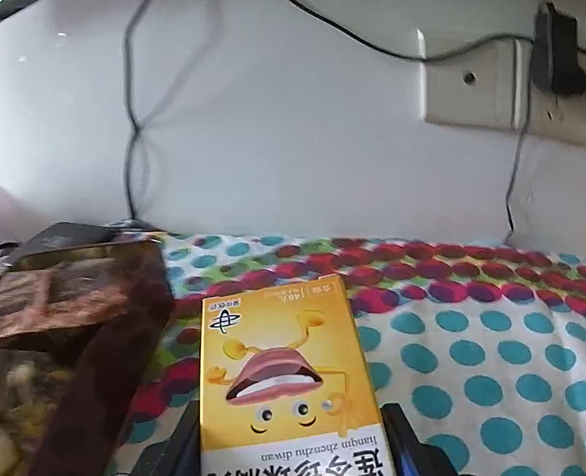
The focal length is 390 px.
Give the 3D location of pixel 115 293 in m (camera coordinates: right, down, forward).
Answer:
(-0.098, 0.028, 0.195)

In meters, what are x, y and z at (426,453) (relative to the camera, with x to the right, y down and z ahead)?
(0.033, 0.051, 0.079)

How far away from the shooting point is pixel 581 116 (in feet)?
0.893

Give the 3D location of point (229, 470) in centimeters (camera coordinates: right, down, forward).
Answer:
(-1.6, 5.8, 8.3)

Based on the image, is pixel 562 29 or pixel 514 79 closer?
pixel 562 29

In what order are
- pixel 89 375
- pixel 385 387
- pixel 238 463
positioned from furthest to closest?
pixel 385 387, pixel 89 375, pixel 238 463

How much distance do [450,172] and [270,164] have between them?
16.9 cm

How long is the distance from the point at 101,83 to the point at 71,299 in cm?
28.0

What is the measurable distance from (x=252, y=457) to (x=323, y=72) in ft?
1.030

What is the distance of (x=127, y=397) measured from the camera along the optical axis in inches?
7.69

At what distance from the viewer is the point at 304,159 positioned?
359 mm

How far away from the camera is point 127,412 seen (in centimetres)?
19.2

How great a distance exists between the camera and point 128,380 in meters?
0.199

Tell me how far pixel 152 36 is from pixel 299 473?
15.35 inches

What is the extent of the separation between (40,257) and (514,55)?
0.447 meters

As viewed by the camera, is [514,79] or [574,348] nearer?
[574,348]

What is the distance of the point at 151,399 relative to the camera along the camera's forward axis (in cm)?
20.5

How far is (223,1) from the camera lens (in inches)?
12.09

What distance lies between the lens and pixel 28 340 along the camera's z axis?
16.7 centimetres

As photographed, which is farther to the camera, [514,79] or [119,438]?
[514,79]

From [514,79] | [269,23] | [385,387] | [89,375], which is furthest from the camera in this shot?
[269,23]

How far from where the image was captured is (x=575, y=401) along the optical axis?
0.169 m

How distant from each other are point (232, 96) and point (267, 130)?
0.156 ft
